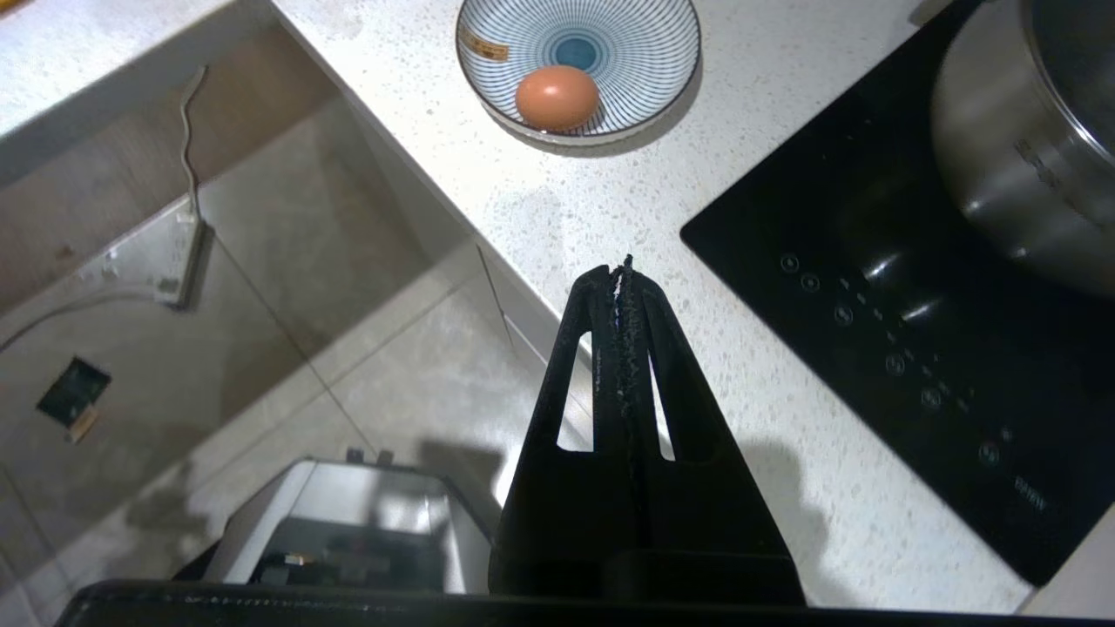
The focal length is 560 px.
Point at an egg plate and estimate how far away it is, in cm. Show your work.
Position in the image: (627, 36)
Edge pixels: (464, 75), (693, 75)
Size in the image = 693 - 464 = 229 px
True size ≈ 16.9 cm
Depth = focal length × true size / size in the image = 560 × 16.9 / 229 = 41.3 cm
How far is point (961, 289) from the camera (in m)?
0.379
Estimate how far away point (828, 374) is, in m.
0.363
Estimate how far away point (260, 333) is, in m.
1.276
